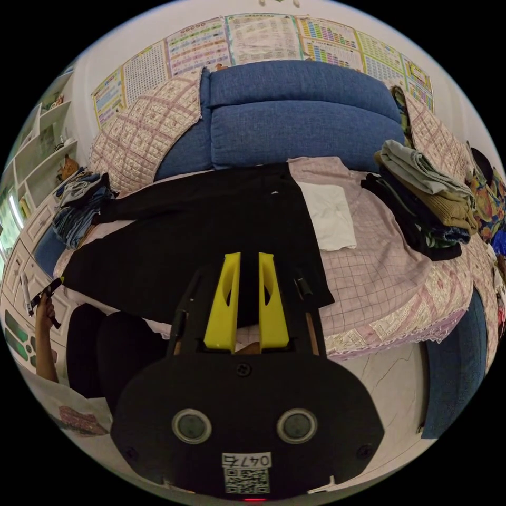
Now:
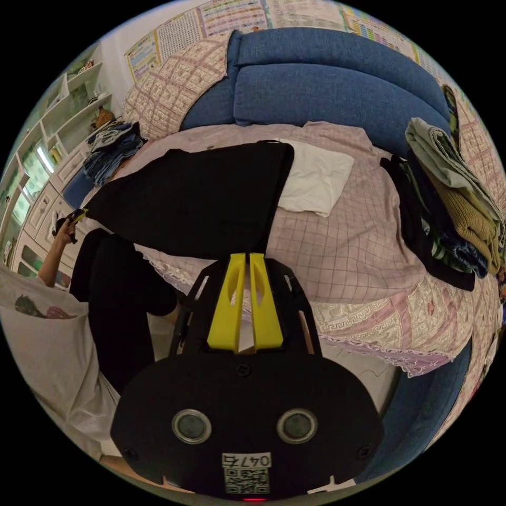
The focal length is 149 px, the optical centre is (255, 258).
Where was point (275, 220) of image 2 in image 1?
[323, 263]
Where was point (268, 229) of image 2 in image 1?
[323, 273]
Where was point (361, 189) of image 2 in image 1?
[362, 214]
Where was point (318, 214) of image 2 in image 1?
[350, 248]
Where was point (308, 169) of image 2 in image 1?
[320, 208]
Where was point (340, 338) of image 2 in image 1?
[393, 338]
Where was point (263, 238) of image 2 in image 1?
[324, 283]
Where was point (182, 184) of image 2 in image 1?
[195, 241]
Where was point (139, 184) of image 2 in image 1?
[130, 246]
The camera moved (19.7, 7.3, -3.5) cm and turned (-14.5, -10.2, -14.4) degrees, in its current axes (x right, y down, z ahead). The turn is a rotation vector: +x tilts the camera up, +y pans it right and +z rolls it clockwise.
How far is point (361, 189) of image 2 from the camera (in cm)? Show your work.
Same point in image 1: (362, 214)
Lens distortion: too large to triangulate
Depth ≈ 40.7 cm
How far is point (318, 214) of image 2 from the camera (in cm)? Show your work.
Same point in image 1: (350, 248)
Lens distortion: too large to triangulate
Depth ≈ 36.2 cm
